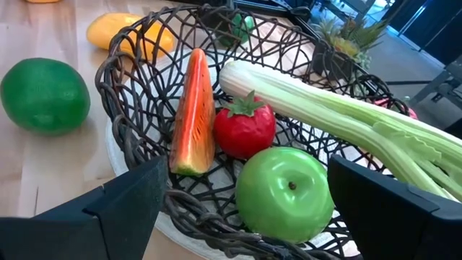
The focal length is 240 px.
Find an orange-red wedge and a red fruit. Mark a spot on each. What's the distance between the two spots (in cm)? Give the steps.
Orange-red wedge: pixel (193, 115), depth: about 21.3 cm
Red fruit: pixel (245, 129), depth: about 23.0 cm
Gap in the image plane: about 5.0 cm
Depth gap = 23.0 - 21.3 = 1.7 cm
Total distance = sqrt(gap in the image plane^2 + depth gap^2) = sqrt(5.0^2 + 1.7^2) = 5.3 cm
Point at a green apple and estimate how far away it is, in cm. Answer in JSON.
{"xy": [284, 194], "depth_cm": 18.1}
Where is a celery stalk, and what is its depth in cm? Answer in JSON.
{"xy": [339, 108], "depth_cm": 22.1}
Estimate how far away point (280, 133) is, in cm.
33.7
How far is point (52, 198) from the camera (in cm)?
20.1
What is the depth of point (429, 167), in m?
0.183
